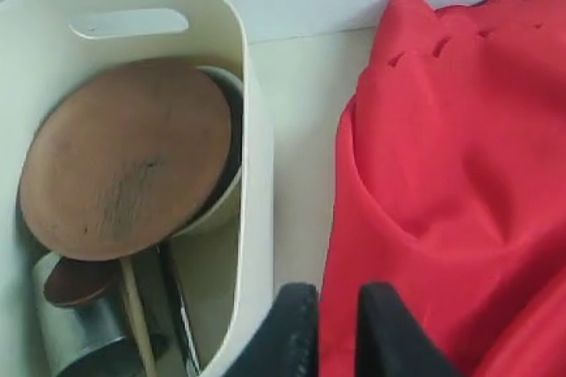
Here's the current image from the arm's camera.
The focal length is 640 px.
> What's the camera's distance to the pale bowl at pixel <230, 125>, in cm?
42.6 cm.
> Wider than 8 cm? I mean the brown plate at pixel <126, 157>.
Yes.
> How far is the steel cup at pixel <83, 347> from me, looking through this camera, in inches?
14.7 in.
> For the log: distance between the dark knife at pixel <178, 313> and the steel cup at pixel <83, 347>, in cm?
6.5 cm.
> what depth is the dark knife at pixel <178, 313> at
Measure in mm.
422 mm.
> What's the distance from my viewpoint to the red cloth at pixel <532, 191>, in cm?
41.8 cm.
